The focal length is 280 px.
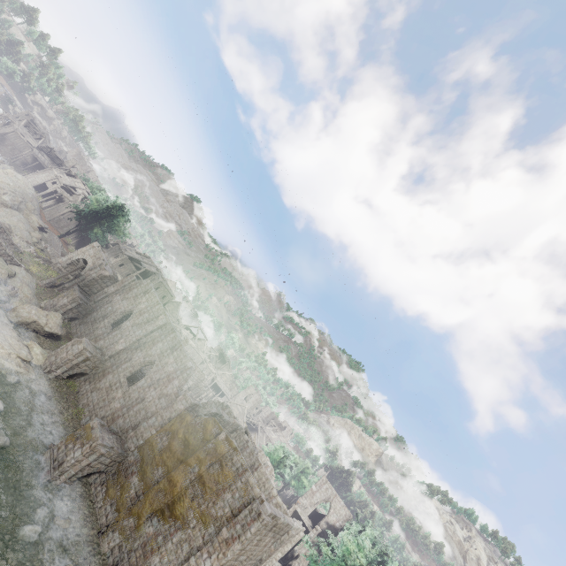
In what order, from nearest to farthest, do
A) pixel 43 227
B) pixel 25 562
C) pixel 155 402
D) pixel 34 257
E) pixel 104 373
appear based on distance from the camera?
pixel 25 562 < pixel 155 402 < pixel 104 373 < pixel 34 257 < pixel 43 227

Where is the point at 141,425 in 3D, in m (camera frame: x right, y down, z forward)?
(-11.14, 11.28, 22.34)

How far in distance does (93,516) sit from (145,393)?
829cm

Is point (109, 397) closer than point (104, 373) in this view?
Yes

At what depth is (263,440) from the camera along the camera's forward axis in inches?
2547

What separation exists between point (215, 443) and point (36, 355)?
59.1ft

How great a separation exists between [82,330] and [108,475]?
55.2 ft

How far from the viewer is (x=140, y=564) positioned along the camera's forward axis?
55.0ft

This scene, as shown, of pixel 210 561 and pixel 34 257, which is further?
pixel 34 257

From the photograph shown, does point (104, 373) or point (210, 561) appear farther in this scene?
point (104, 373)

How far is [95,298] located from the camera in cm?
3416

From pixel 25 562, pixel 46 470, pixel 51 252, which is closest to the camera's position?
pixel 25 562

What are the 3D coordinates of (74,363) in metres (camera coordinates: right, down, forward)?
(-18.62, 7.15, 25.30)

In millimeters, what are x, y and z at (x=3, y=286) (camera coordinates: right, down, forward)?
(-27632, 306, 27938)

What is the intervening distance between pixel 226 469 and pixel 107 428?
31.5ft

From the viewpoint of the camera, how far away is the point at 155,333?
2906 centimetres

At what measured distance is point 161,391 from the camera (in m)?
24.3

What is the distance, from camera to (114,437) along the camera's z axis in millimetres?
21266

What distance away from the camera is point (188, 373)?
25.1m

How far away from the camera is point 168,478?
1931cm

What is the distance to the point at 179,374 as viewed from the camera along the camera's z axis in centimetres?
2517

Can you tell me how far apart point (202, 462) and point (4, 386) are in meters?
15.4

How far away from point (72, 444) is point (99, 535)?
230 inches
